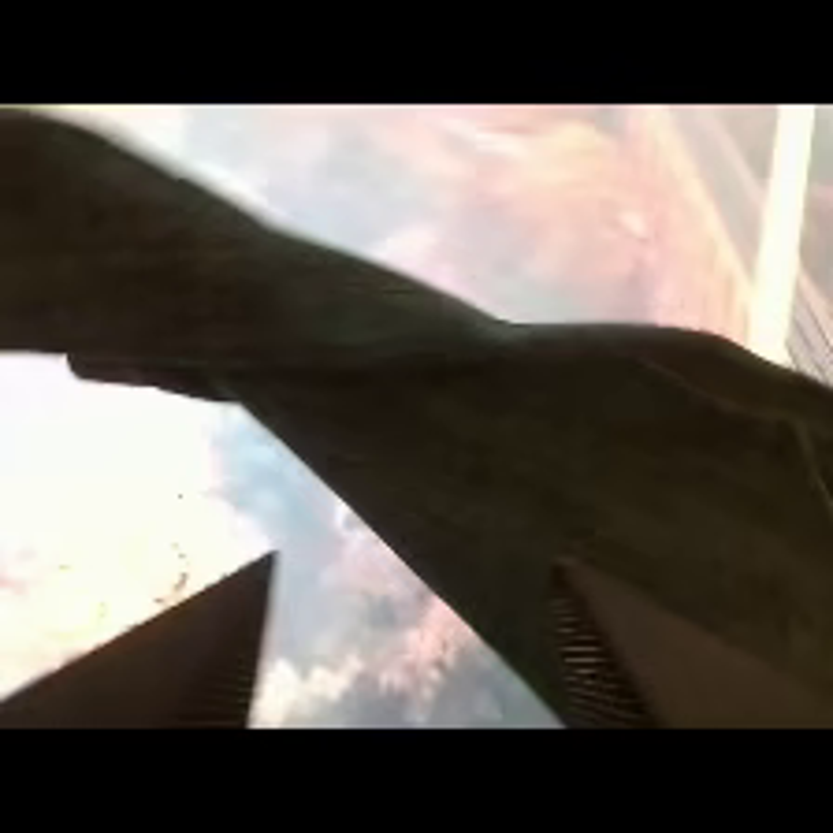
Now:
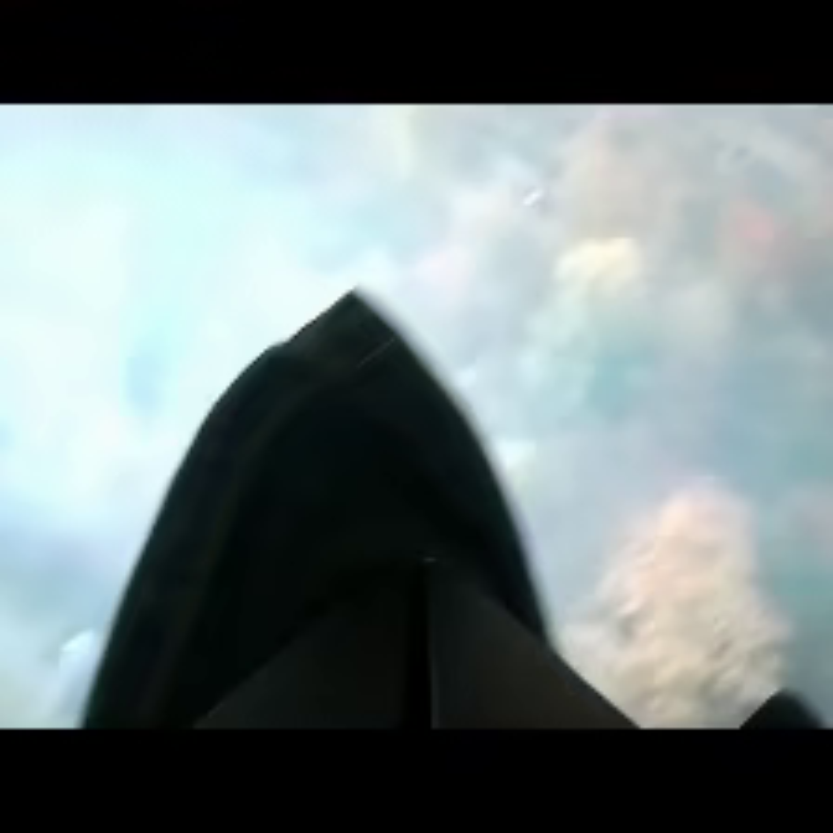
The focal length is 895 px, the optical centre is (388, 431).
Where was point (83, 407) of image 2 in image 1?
out of view
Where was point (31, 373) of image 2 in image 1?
out of view
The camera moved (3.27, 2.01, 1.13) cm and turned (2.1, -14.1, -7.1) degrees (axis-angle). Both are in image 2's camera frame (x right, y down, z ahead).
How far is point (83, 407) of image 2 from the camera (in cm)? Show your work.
Same point in image 1: out of view, so can't triangulate
Depth ≈ 26.2 cm
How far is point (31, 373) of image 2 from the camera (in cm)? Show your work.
Same point in image 1: out of view, so can't triangulate
Depth ≈ 26.0 cm
